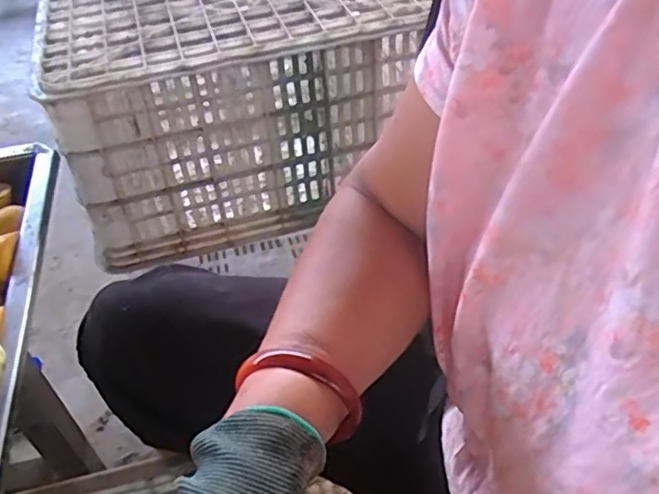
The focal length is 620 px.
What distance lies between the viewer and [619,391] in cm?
23.5

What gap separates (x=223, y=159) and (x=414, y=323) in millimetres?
454

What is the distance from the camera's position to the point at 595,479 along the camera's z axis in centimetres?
25.5

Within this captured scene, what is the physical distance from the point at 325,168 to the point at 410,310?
1.550ft

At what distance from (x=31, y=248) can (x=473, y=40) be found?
19.59 inches

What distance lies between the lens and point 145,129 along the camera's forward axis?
2.338ft

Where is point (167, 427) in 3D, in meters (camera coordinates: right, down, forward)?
(-0.143, 0.158, 0.539)

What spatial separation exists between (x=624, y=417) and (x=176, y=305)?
0.342 meters

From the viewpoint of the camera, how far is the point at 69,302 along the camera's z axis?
1120mm

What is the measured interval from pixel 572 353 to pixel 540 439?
2.10 inches

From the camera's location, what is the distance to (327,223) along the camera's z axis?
38.6 centimetres

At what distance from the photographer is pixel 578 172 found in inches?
9.74

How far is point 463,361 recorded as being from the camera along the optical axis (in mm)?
347

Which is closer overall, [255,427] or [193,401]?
[255,427]

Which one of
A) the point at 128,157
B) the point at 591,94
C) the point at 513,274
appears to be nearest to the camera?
the point at 591,94

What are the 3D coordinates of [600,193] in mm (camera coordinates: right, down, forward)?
(105, -21, 244)

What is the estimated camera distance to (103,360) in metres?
0.504

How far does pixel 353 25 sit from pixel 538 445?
1.802ft

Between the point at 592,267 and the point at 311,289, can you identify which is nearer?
the point at 592,267

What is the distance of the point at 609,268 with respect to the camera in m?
0.249

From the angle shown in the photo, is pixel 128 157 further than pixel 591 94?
Yes

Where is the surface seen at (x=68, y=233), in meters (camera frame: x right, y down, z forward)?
(-0.502, -0.026, 1.171)

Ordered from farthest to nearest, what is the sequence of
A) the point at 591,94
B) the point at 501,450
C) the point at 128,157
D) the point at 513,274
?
the point at 128,157 → the point at 501,450 → the point at 513,274 → the point at 591,94
